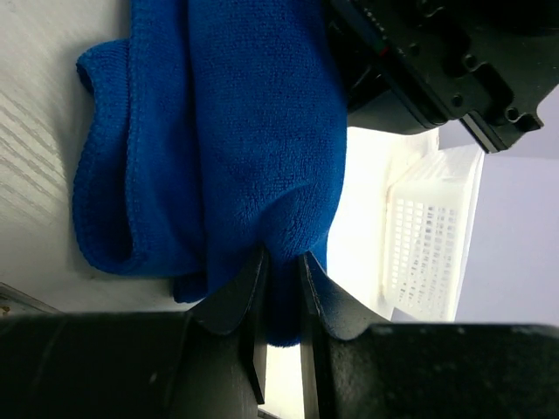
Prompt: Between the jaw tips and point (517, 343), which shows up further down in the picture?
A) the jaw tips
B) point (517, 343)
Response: B) point (517, 343)

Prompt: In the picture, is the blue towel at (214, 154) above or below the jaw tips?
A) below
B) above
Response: B) above

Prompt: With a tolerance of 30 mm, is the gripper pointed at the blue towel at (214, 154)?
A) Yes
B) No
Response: B) No

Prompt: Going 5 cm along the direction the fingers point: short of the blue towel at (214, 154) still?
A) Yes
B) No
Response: B) No

